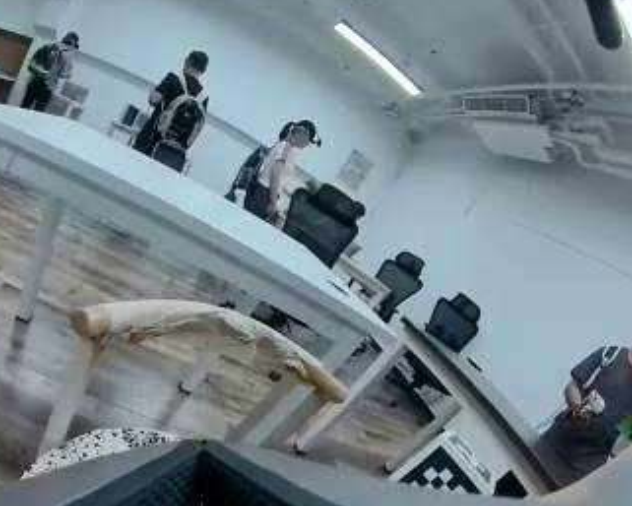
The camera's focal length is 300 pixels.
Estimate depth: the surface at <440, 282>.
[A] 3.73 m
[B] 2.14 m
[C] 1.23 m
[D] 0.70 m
[A]
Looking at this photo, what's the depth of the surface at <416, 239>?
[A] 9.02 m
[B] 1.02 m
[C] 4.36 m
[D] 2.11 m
[C]
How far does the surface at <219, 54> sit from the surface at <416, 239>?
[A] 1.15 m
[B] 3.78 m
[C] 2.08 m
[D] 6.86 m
[B]
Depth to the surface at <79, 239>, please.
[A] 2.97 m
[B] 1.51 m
[B]
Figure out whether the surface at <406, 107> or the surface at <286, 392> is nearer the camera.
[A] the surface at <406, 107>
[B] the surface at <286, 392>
[B]
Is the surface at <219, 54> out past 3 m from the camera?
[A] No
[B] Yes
[B]
